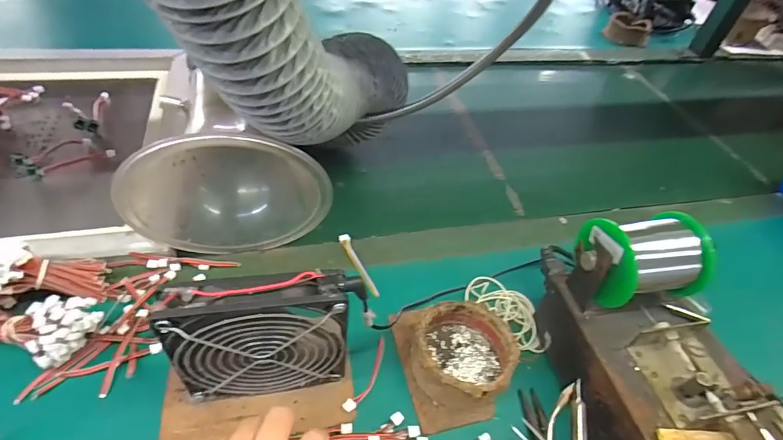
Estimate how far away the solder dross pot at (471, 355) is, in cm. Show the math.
Endpoints: (411, 350), (519, 350)
Actual size ≈ 9.4 cm
Size in the image = 519 - 411 = 108 px
Focal length ≈ 430 px
Depth = focal length · actual size / size in the image = 430 · 9.4 / 108 = 37.4 cm
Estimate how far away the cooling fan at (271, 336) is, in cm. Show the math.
Endpoints: (150, 318), (367, 296)
Actual size ≈ 15.9 cm
Size in the image = √((367 - 150)² + (318 - 296)²) = 218 px
Depth = focal length · actual size / size in the image = 430 · 15.9 / 218 = 31.4 cm
